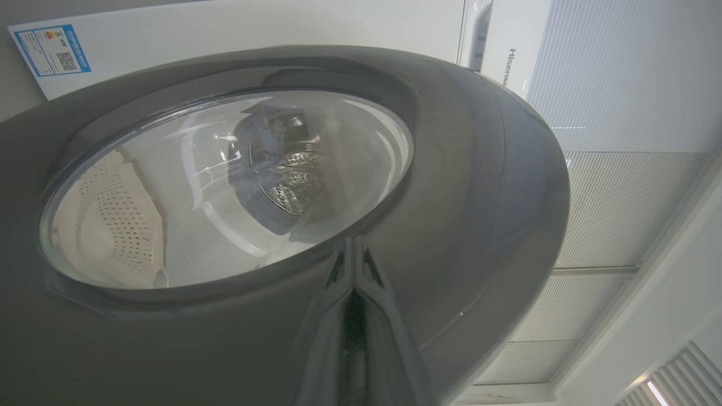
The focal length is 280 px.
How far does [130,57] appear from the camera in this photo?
385mm

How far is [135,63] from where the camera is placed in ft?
1.281

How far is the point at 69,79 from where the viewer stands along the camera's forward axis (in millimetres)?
403

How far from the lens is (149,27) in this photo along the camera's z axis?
1.199 feet

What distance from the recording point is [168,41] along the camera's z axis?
374 millimetres

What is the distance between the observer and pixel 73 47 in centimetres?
37.8

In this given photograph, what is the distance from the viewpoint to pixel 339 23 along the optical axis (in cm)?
36.9

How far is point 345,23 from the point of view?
0.370 metres
